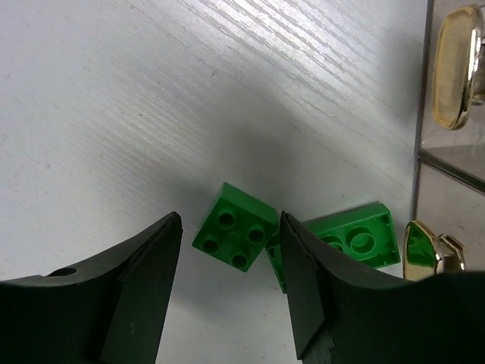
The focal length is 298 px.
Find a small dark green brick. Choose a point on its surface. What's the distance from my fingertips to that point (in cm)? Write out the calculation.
Where the fingertips would meet: pixel (230, 219), depth ≈ 14.9 cm
Small dark green brick: pixel (235, 239), depth ≈ 14.4 cm
Ahead = object depth − fingertip depth = 14.4 − 14.9 = -0.5 cm
Right of the fingertips ≈ 0.3 cm
Down from the fingertips ≈ 0.9 cm
Straight-line distance = √(ahead² + right² + down²) = √((-0.5)² + 0.3² + 0.9²) = 1.1 cm
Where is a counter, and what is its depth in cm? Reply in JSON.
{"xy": [113, 91], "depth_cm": 13.9}
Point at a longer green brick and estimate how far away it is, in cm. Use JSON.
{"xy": [348, 241], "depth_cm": 15.1}
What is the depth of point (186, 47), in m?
0.132
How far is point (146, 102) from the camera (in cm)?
14.1
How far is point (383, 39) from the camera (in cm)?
12.7
